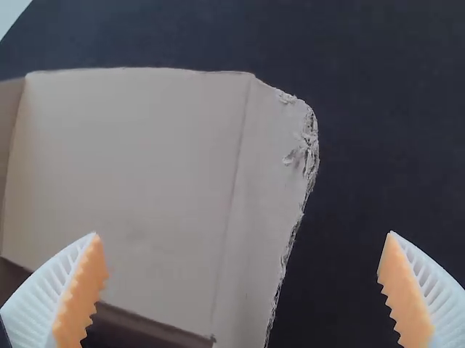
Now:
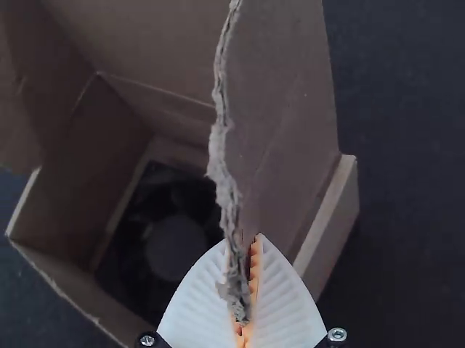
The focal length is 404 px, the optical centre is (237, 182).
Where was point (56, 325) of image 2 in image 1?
out of view
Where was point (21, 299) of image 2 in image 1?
out of view
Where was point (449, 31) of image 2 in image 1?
[341, 124]
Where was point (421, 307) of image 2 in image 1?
out of view
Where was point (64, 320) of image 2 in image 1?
out of view
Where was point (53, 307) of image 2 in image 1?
out of view
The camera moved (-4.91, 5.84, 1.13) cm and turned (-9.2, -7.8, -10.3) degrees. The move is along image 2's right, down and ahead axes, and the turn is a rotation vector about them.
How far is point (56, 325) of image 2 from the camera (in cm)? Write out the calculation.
In image 1: out of view, so can't triangulate
Estimated depth ≈ 27.4 cm
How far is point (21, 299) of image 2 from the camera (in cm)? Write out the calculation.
In image 1: out of view, so can't triangulate
Estimated depth ≈ 29.3 cm
